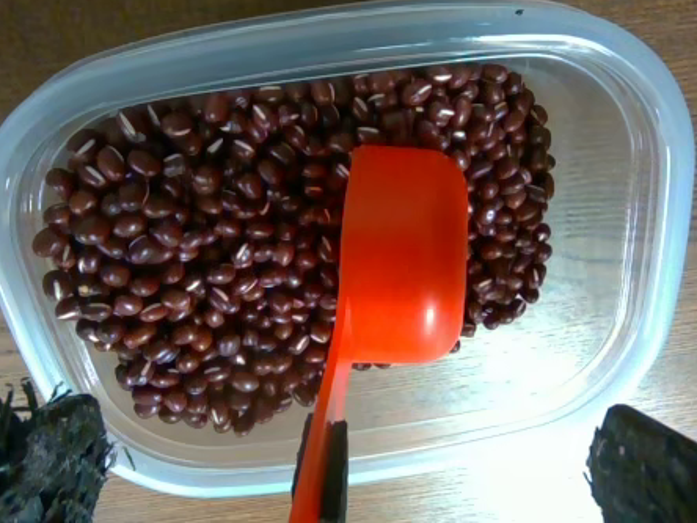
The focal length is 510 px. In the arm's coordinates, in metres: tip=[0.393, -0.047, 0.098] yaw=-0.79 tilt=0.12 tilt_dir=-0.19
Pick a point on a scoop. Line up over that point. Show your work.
Scoop: pixel (401, 300)
Where the gripper would land: (344, 337)
Offset right in the image: about 0.013 m
Offset up in the image: about 0.011 m
Image right, in the arm's axes = (cos(yaw), sin(yaw)) = (cos(-0.79), sin(-0.79)) = (0.704, -0.710)
Image up, in the arm's axes = (-sin(yaw), cos(yaw)) = (0.710, 0.704)
Move = offset right * image right + offset up * image up = 0.013 * (0.704, -0.710) + 0.011 * (0.710, 0.704) = (0.017, -0.001) m
Target = tip + move = (0.393, -0.047) + (0.017, -0.001) = (0.410, -0.048) m
Length of the move = sqrt(0.017^2 + (-0.001)^2) = 0.017 m
Lined up to begin with (within 0.02 m)? 0.017 < 0.02, so yes
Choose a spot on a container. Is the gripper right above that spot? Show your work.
Container: pixel (523, 391)
Where the gripper would land: (344, 337)
Offset right in the image: about 0.086 m
Offset up in the image: about -0.080 m
Image right, in the arm's axes = (cos(yaw), sin(yaw)) = (cos(-0.79), sin(-0.79)) = (0.704, -0.710)
Image up, in the arm's axes = (-sin(yaw), cos(yaw)) = (0.710, 0.704)
Move = offset right * image right + offset up * image up = 0.086 * (0.704, -0.710) + (-0.080) * (0.710, 0.704) = (0.004, -0.117) m
Target = tip + move = (0.393, -0.047) + (0.004, -0.117) = (0.397, -0.164) m
Length of the move = sqrt(0.004^2 + (-0.117)^2) = 0.117 m
Lined up (within 0.02 m)? 0.117 >= 0.02, so no
